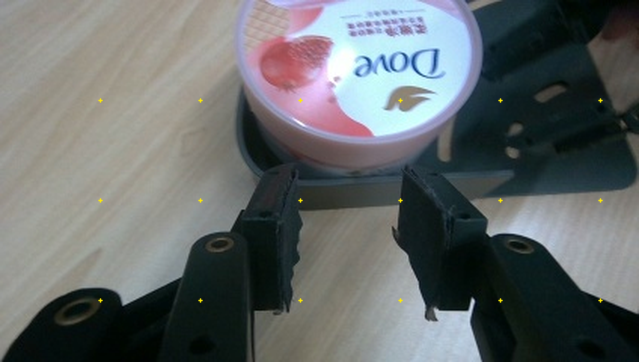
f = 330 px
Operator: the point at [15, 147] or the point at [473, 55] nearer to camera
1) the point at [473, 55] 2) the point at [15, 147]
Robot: 1
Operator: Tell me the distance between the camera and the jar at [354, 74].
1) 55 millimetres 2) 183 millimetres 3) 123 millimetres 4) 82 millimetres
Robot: 3
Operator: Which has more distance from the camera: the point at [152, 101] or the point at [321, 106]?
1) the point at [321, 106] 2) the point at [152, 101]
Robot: 2
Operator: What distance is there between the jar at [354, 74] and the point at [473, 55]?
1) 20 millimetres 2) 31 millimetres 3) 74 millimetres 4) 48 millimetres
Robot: 4
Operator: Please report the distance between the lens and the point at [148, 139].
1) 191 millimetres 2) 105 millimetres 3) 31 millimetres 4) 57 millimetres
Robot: 1
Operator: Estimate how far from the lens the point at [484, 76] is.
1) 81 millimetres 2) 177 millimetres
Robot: 2
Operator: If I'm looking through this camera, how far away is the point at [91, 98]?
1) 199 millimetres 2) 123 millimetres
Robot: 1
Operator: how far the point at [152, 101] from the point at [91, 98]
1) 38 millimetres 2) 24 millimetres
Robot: 1
